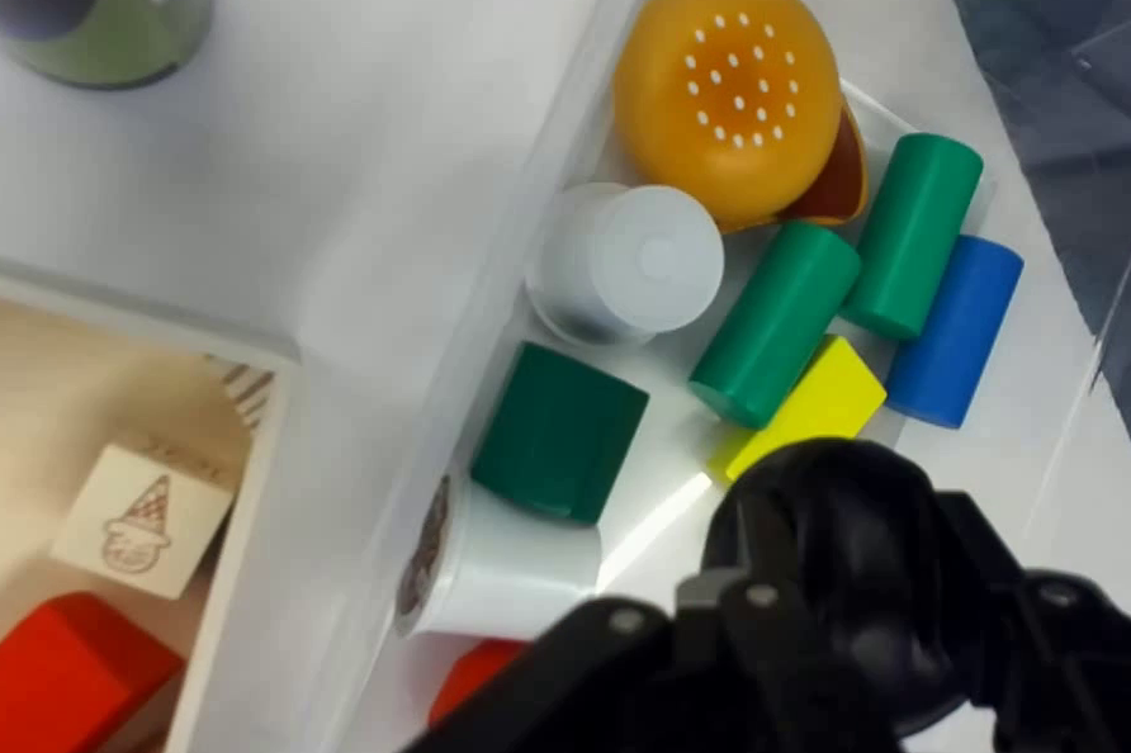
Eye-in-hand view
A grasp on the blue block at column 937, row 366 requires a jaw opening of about 2.4 cm.
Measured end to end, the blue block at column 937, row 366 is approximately 6.3 cm.
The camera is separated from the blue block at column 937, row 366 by 31.2 cm.
